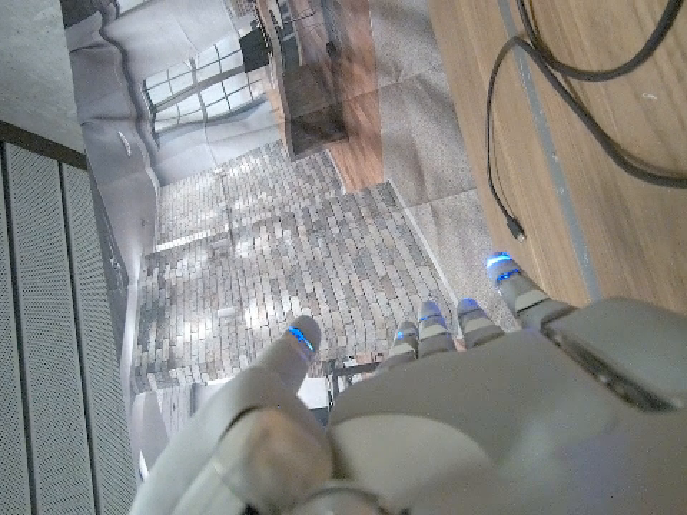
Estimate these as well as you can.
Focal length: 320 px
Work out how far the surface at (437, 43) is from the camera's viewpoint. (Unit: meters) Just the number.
0.556
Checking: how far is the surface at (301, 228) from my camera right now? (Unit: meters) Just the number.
0.628
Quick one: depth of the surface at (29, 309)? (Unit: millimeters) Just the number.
1207
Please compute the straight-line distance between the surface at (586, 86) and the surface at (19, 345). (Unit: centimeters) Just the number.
165.8
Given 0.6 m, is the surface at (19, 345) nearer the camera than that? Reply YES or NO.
NO
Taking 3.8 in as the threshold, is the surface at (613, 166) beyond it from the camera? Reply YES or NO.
YES
